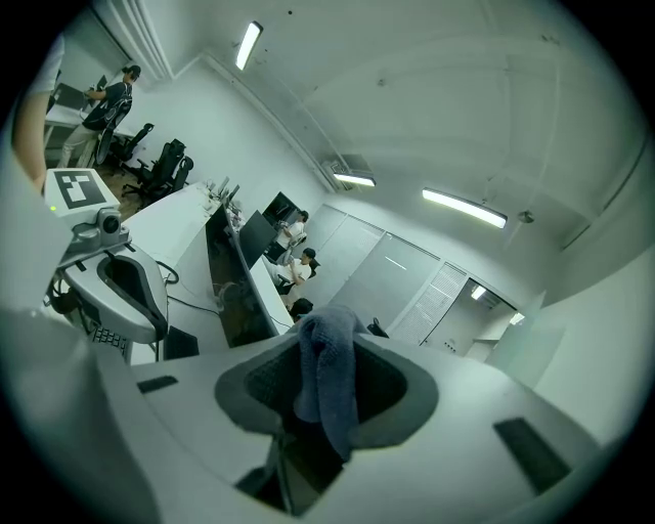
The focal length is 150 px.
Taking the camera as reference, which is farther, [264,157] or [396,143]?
[264,157]

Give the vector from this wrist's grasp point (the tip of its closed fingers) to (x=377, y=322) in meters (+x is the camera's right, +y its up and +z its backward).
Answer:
(0.353, -0.388, -0.881)

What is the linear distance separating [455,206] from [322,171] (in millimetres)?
3320

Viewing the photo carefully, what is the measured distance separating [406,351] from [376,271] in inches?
109.36

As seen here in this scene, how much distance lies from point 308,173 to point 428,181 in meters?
3.00

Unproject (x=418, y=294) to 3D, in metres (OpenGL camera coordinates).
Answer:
(1.405, -0.547, -2.143)

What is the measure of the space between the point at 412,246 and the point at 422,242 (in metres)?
0.17

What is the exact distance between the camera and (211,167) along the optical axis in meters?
2.69

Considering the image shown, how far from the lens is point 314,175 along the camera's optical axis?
4066 millimetres

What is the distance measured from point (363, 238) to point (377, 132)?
208.3 centimetres

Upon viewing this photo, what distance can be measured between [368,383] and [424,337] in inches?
97.18

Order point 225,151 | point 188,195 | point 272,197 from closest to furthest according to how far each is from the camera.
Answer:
point 188,195 < point 225,151 < point 272,197

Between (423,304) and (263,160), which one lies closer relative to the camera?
(423,304)

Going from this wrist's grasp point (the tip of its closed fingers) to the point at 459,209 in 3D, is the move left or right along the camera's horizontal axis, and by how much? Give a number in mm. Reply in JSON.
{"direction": "right", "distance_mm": 1698}

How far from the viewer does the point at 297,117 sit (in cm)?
291.7

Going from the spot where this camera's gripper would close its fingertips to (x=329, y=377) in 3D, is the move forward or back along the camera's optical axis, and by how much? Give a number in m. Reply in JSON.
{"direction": "back", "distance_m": 0.033}

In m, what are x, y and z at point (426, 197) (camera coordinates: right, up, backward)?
(1.417, 0.879, -1.893)

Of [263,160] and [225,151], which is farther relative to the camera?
[263,160]

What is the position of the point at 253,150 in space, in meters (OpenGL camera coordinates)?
(-1.716, 2.526, -2.990)

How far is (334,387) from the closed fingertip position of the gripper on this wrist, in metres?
0.04

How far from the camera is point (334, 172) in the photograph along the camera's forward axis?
338.1cm

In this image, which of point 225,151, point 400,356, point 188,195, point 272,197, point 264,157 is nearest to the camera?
point 400,356

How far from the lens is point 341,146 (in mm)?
3296

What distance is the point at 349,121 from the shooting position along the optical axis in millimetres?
2387

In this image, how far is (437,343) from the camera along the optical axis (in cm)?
289.0

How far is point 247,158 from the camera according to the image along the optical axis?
9.854 ft

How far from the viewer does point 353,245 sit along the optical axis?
3231 mm
